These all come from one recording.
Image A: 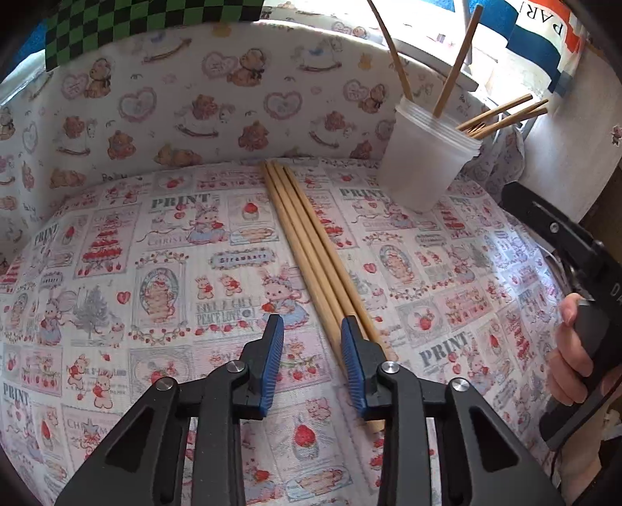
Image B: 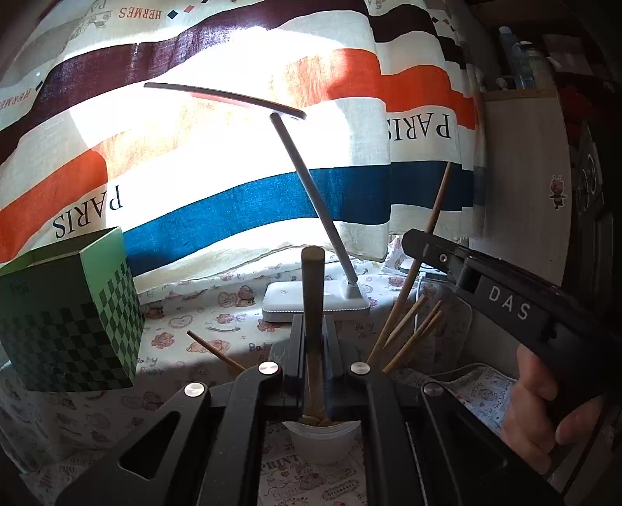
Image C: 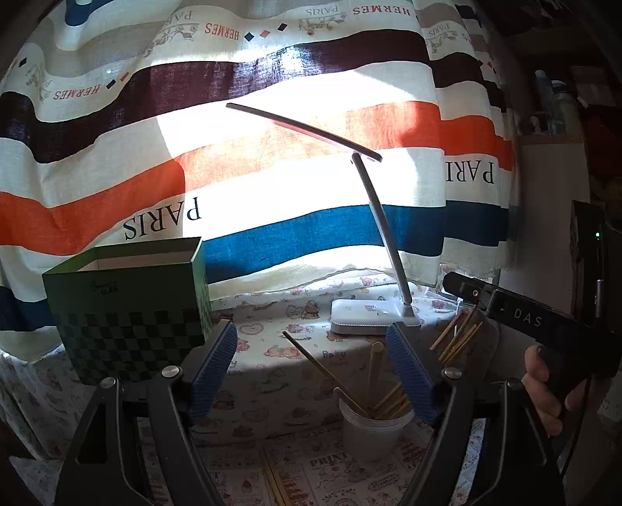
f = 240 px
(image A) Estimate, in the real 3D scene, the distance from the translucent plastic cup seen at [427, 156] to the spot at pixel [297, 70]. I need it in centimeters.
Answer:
14.1
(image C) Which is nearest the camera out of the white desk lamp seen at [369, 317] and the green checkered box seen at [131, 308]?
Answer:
green checkered box
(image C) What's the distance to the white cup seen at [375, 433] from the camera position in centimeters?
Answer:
21.1
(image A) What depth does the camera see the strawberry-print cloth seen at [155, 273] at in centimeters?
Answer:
13.6
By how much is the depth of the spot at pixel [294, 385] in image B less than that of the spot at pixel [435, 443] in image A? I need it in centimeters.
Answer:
2.3
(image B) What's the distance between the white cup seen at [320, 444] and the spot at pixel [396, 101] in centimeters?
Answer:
44.2
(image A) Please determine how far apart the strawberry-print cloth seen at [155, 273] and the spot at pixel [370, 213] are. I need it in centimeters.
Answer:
18.7
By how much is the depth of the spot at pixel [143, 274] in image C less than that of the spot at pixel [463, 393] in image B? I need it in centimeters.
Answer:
13.0
